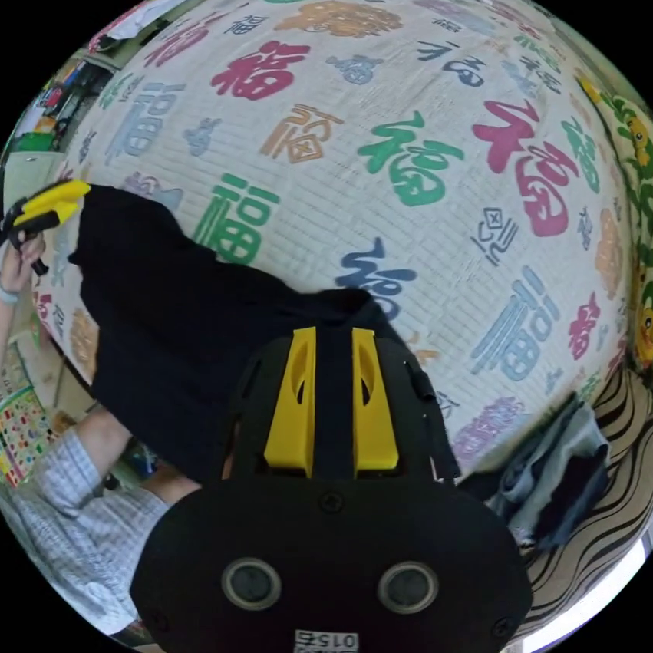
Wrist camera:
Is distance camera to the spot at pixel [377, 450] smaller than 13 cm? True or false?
true
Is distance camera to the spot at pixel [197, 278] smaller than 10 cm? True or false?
false
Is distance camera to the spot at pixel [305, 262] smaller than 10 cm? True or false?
false
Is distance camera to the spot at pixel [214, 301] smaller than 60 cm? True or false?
true
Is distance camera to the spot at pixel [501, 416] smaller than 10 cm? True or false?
false
